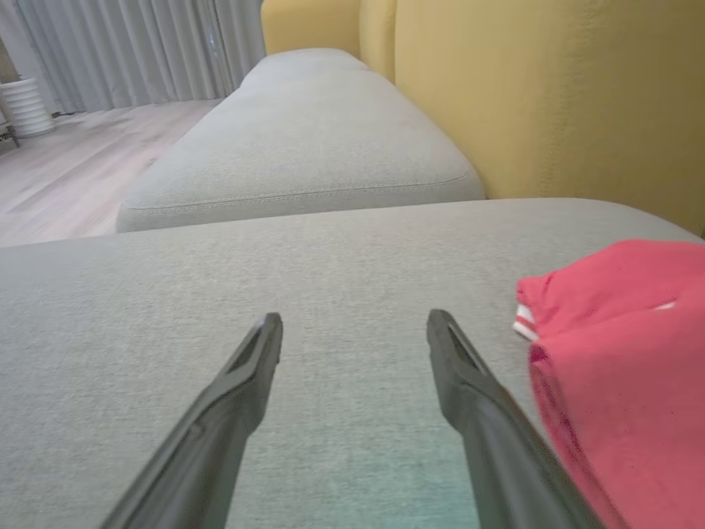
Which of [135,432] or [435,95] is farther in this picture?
[435,95]

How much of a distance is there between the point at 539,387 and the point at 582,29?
1.435 ft

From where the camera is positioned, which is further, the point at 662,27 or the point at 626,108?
the point at 626,108

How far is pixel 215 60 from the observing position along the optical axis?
3131 mm

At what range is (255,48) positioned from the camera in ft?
10.190

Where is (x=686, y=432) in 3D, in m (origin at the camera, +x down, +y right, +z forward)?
(0.053, 0.106, 0.107)

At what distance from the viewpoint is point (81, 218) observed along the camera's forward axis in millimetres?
1313

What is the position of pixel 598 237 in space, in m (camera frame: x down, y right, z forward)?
(-0.022, 0.199, 0.292)

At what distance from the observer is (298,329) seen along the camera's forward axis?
0.666ft

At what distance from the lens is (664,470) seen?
10.5 cm

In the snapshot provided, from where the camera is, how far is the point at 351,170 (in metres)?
0.522

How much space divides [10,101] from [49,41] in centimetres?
91.2

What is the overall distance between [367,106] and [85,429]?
30.20 inches

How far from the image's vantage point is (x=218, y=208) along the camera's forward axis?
50.2 cm

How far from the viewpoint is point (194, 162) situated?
565 millimetres

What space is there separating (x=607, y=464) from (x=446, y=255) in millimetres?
173

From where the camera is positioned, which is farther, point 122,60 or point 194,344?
point 122,60
